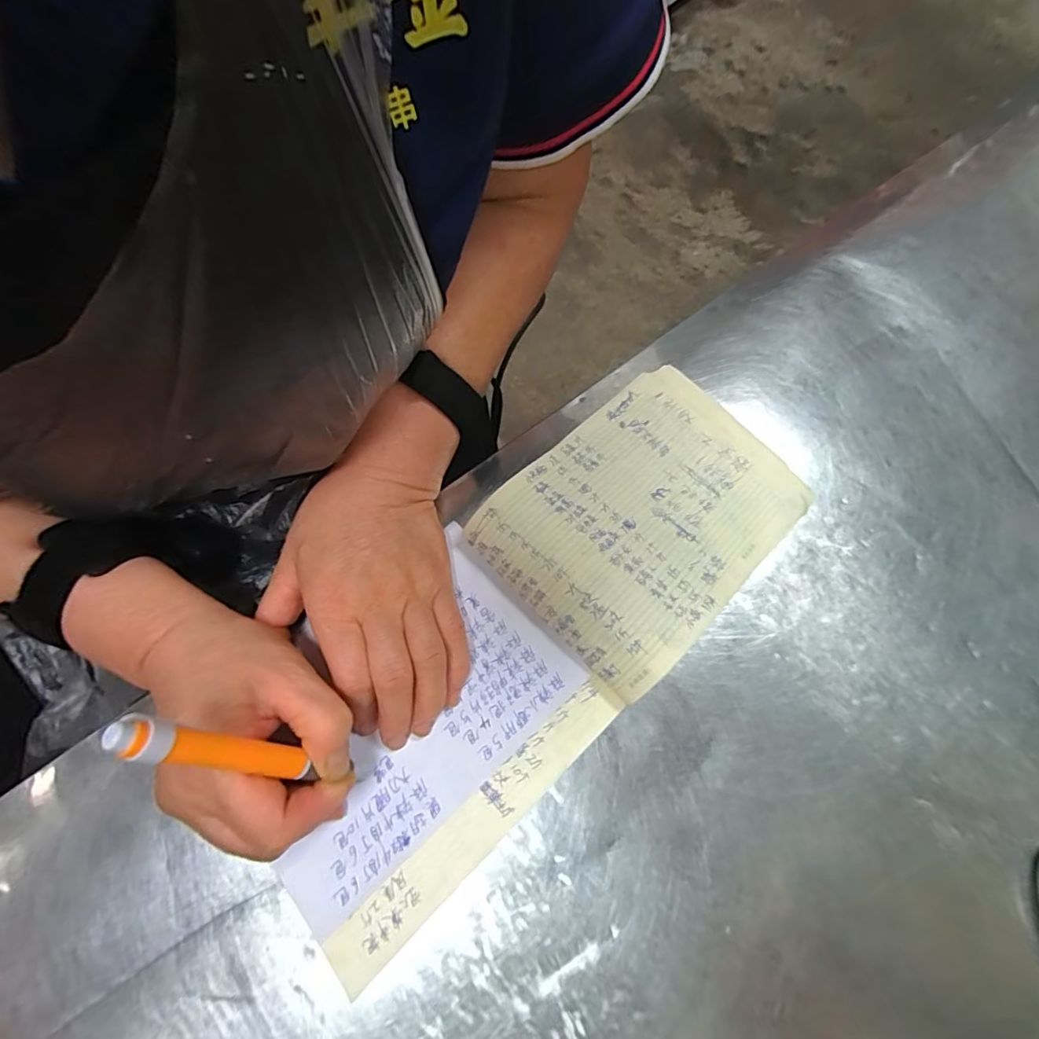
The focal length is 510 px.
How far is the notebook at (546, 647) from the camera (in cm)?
27.6
